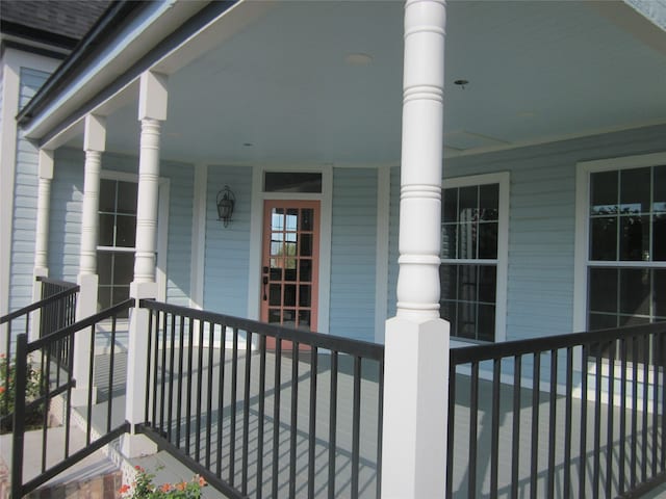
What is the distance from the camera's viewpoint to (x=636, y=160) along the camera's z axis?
4.25m

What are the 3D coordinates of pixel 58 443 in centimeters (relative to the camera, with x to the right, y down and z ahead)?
(-201, 142, 375)

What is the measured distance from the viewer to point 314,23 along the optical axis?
2646 mm

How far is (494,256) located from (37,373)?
15.2 ft

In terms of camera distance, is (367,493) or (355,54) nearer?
(367,493)

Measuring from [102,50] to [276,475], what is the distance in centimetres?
305

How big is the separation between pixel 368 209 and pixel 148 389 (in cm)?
388

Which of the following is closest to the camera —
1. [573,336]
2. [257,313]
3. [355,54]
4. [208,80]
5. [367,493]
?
[573,336]

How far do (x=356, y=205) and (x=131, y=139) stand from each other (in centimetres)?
272

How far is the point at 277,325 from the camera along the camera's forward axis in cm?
219

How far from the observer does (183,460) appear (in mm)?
2752

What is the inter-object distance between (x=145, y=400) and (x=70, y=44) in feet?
14.6

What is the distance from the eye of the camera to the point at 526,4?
238cm

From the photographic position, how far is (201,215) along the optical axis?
671cm

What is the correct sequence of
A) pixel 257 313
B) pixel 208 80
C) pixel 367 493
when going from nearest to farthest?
1. pixel 367 493
2. pixel 208 80
3. pixel 257 313

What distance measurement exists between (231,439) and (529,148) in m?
3.98

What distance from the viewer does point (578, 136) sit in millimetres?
4617

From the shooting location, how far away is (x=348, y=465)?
2.92m

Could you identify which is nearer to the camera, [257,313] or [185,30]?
[185,30]

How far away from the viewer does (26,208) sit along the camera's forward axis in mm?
5625

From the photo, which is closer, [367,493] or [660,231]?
[367,493]

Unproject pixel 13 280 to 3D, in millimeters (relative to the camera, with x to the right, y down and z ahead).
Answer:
(-3481, 334, 5570)

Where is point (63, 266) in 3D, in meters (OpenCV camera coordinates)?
(-3.08, 0.20, 5.86)
